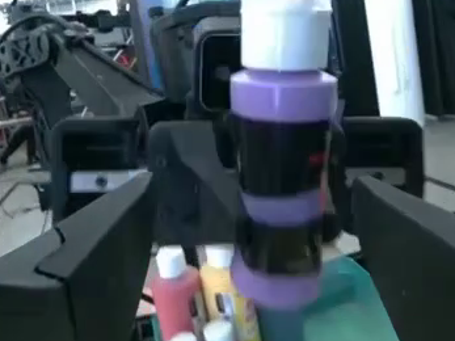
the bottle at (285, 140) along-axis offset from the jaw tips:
1.6 cm
